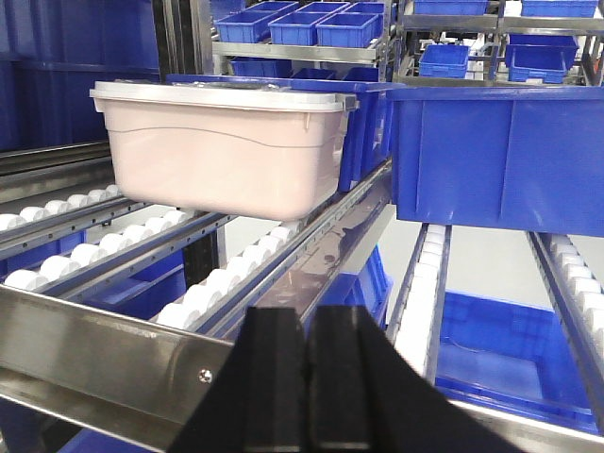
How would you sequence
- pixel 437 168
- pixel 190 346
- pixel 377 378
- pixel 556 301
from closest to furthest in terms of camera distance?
pixel 377 378
pixel 190 346
pixel 556 301
pixel 437 168

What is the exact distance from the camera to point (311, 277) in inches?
14.37

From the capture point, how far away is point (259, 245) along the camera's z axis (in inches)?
19.68

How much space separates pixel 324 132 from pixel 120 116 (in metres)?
0.248

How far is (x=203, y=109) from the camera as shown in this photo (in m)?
0.530

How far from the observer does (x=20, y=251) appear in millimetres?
524

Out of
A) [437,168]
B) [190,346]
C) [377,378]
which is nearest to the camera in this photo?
[377,378]

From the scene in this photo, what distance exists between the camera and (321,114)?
517 mm

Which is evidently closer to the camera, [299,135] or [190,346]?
[190,346]

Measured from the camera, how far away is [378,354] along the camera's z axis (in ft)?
0.304

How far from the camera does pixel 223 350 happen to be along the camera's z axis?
0.896 ft

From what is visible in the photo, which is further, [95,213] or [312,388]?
[95,213]

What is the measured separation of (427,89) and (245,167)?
9.14 inches

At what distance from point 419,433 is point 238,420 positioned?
0.028 metres

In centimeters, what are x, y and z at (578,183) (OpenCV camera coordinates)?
(31.6, -3.2, 54.2)

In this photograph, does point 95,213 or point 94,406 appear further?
point 95,213

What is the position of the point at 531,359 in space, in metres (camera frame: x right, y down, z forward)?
(0.597, 0.384, 1.229)

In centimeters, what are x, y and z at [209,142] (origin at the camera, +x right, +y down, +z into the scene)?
(-10.7, -8.0, 54.5)

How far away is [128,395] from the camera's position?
0.306 m

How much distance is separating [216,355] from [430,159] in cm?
40.3

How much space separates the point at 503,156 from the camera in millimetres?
556

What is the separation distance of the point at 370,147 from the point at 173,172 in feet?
1.205

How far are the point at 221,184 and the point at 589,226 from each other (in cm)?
43.5
